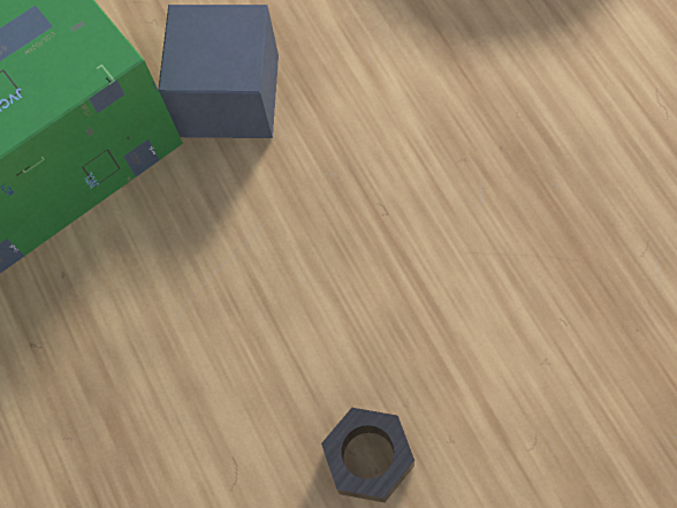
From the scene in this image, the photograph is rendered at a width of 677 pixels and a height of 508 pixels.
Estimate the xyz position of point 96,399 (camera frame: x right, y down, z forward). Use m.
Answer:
(-0.101, 0.061, 0.425)

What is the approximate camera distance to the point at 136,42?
48.3 cm

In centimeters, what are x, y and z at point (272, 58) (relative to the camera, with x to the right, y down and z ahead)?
(-3.0, -8.9, 45.4)

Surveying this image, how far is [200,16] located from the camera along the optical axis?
0.435 metres

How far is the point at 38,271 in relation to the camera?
0.446 metres

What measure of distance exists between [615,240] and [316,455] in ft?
0.518

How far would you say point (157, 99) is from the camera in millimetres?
420

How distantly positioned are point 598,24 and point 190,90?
7.70 inches

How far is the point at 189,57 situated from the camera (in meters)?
0.428

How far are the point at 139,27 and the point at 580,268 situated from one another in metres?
0.238

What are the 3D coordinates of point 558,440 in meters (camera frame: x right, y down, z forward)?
(0.089, 0.075, 0.408)

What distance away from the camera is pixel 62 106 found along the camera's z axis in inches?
15.24

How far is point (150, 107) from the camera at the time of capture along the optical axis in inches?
16.59

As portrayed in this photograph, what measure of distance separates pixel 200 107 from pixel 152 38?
0.229 ft

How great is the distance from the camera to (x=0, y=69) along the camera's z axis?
0.394m

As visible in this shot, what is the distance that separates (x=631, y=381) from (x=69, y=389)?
23.4 centimetres

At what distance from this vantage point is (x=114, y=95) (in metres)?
0.398
